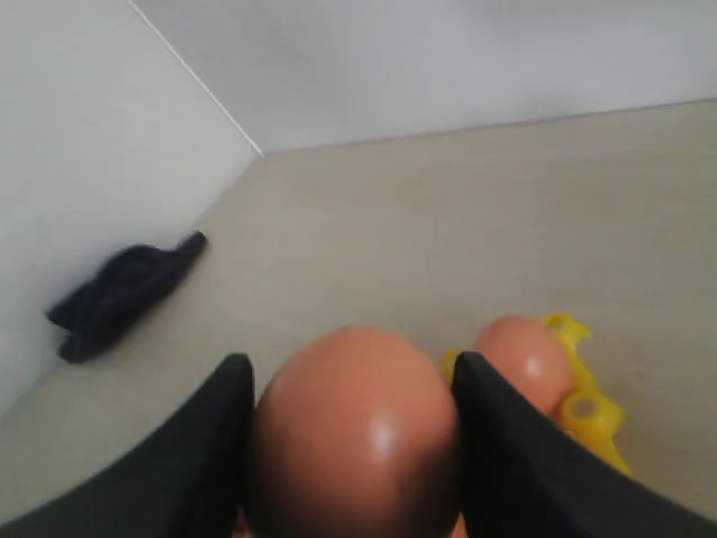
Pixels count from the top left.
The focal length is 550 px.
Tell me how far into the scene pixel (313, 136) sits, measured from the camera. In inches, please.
27.5 in from the camera.
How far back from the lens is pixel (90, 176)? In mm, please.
That's 675 mm.
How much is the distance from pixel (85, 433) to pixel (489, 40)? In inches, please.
Approximately 19.4 in.
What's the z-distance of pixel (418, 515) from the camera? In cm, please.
That's 9.3 cm.
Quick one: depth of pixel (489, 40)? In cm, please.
It's roughly 42.9 cm from the lens.
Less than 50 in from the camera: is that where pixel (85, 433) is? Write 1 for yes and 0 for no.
1
